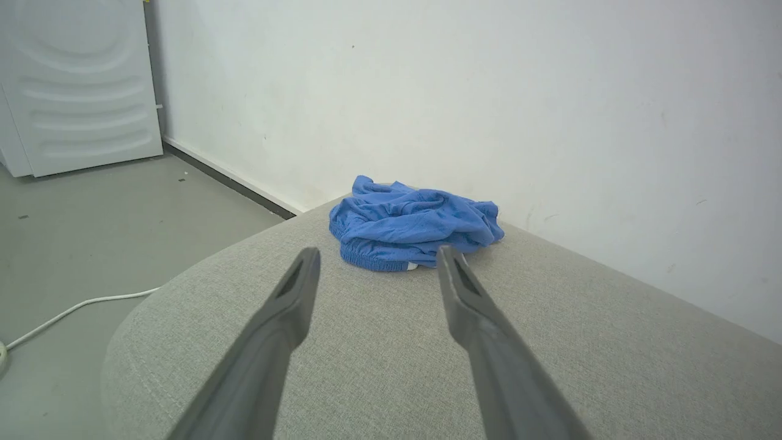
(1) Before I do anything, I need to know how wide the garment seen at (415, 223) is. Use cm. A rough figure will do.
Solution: I'd put it at 10 centimetres.
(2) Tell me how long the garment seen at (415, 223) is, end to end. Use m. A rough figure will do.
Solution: 0.20 metres.
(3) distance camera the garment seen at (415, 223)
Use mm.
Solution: 326 millimetres, roughly.
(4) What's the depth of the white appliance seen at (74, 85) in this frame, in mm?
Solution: Around 1006 millimetres.
